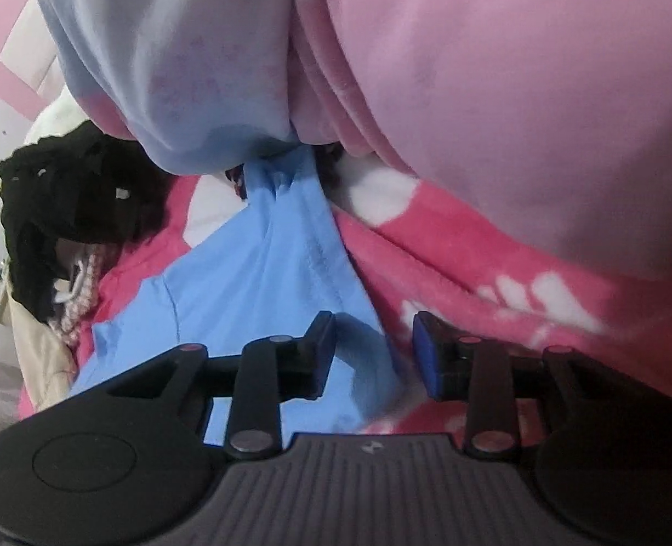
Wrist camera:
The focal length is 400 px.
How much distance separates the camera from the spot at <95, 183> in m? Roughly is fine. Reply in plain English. The camera is 0.34 m from the spot at <95, 183>.
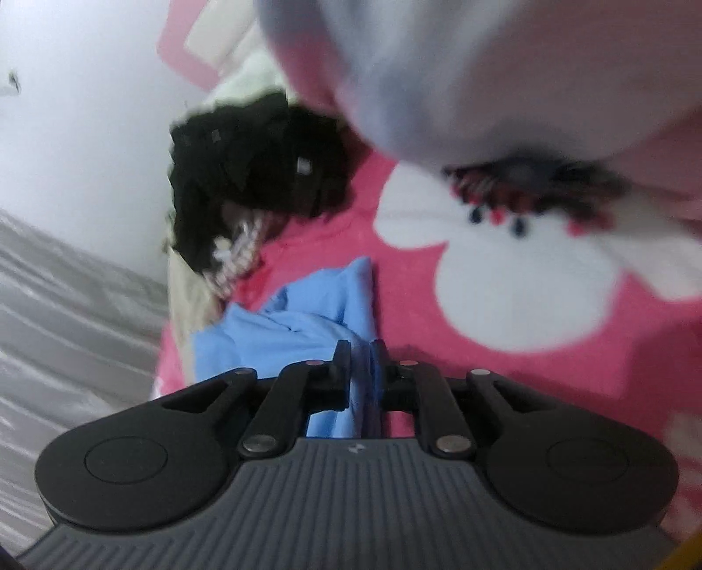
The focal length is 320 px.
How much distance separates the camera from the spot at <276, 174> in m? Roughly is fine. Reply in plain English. The camera is 0.28 m from the spot at <276, 174>.
